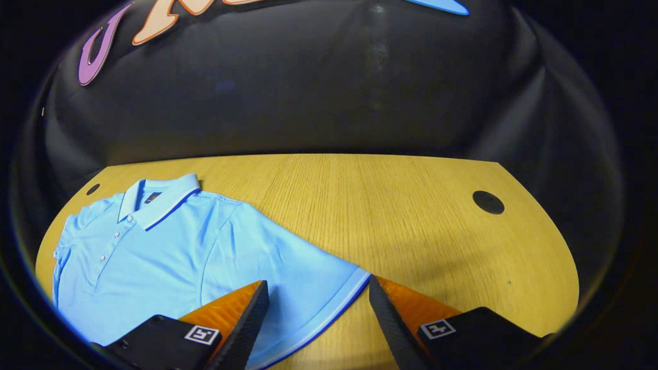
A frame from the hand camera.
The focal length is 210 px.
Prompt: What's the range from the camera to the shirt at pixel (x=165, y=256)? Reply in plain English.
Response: From the lens, the shirt at pixel (x=165, y=256) is about 156 mm away.

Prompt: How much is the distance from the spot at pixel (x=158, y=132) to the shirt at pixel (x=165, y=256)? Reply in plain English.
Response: Measured point to point, the spot at pixel (x=158, y=132) and the shirt at pixel (x=165, y=256) are 350 mm apart.

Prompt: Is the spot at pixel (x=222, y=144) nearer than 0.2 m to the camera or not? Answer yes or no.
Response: No

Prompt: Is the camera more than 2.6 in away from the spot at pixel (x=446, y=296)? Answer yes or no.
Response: Yes

